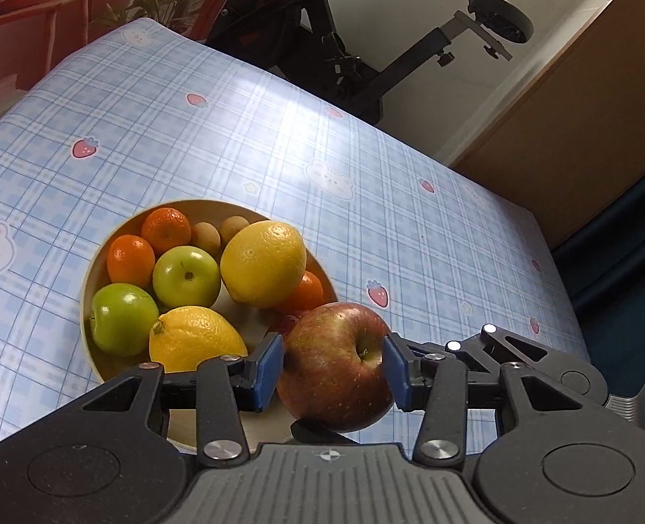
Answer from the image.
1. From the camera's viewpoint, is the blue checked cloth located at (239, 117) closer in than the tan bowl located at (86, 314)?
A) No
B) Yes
A
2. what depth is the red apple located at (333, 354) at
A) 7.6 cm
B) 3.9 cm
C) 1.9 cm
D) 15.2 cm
D
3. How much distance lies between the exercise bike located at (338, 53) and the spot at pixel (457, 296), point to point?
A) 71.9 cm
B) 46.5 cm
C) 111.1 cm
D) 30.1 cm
A
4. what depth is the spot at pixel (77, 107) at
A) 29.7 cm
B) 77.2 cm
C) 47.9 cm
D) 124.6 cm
A
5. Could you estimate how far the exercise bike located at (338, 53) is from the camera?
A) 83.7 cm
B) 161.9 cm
A
